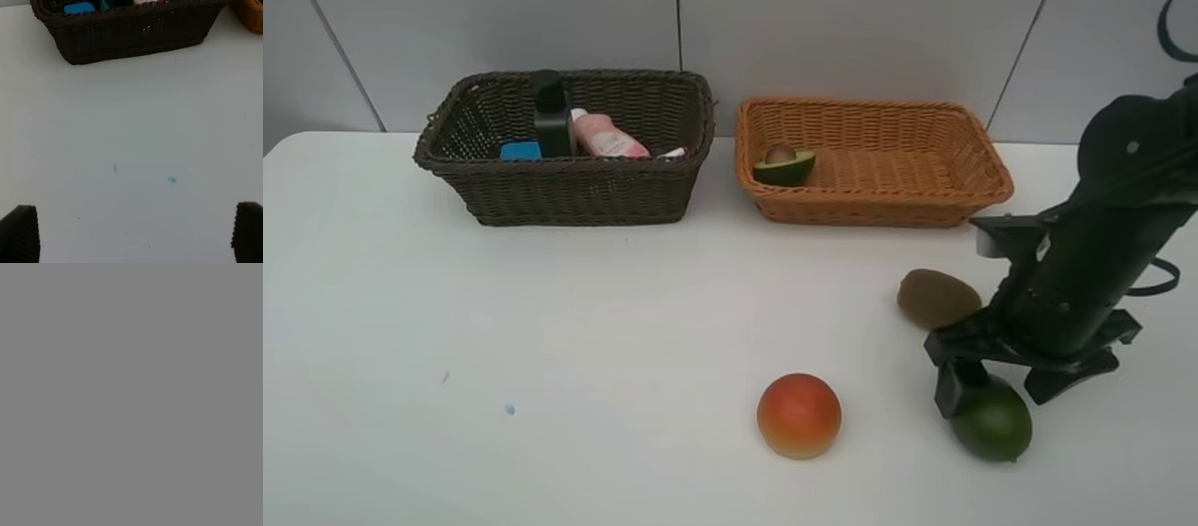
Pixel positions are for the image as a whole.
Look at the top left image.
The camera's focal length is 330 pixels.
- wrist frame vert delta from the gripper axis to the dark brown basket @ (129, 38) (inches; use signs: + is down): -0.4
